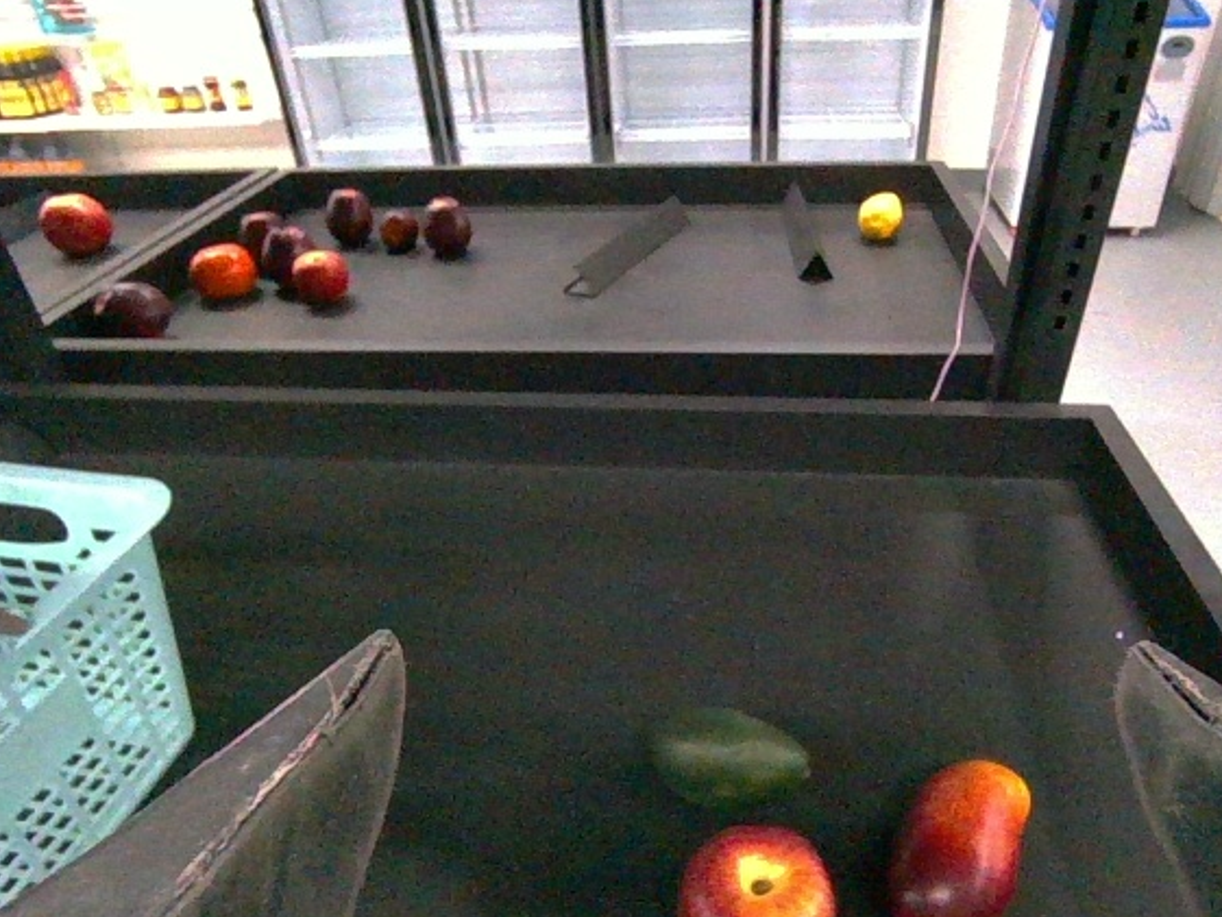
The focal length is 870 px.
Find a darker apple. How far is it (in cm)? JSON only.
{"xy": [961, 848], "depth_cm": 46.1}
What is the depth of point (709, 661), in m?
0.639
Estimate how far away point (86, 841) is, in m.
0.507
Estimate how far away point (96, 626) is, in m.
0.506
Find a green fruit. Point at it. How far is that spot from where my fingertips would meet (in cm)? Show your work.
Where the fingertips would meet: pixel (757, 669), depth ≈ 10.0 cm
Green fruit: pixel (730, 759), depth ≈ 51.8 cm
Ahead = object depth - fingertip depth = 51.8 - 10.0 = 41.8 cm
Right of the fingertips ≈ 1.7 cm
Down from the fingertips ≈ 14.8 cm
Total distance = √(ahead² + right² + down²) = √(41.8² + 1.7² + 14.8²) = 44.4 cm
